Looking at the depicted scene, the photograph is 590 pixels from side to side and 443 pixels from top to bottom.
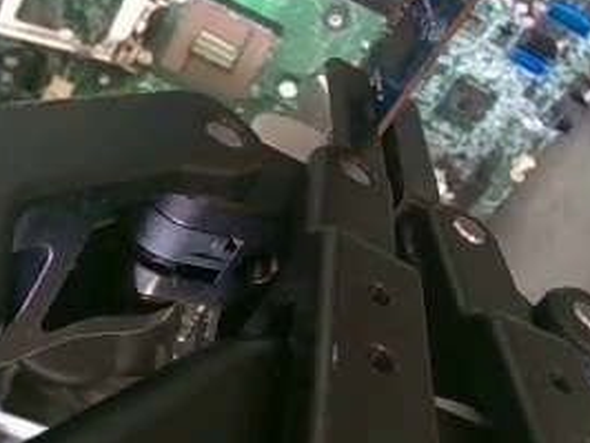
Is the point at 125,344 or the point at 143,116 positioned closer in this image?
the point at 143,116

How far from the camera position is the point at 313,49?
37.9cm

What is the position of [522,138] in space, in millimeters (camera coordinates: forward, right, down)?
(403, 106, -39)

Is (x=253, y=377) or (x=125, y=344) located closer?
(x=253, y=377)

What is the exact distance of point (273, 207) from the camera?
11.7 cm

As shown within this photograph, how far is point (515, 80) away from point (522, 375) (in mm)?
317

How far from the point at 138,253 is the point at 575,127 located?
0.323m

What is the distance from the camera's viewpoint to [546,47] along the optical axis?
14.45 inches

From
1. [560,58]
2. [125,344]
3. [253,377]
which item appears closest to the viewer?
[253,377]

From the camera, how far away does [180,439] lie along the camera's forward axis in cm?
7.4

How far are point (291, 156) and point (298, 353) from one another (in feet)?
0.153

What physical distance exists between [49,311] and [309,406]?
0.041 meters

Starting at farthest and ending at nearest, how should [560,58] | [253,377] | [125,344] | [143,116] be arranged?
[560,58]
[125,344]
[143,116]
[253,377]

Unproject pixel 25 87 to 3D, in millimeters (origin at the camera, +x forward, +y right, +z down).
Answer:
(390, -119, -60)

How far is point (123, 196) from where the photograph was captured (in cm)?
10.0

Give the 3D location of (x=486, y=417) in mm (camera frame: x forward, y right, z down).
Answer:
(91, 20, 20)

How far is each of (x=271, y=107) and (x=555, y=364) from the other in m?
0.311

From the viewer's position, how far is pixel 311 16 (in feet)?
1.213

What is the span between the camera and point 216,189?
0.363ft

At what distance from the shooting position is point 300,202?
11.6cm

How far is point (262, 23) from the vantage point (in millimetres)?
369

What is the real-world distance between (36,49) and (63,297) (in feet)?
0.982
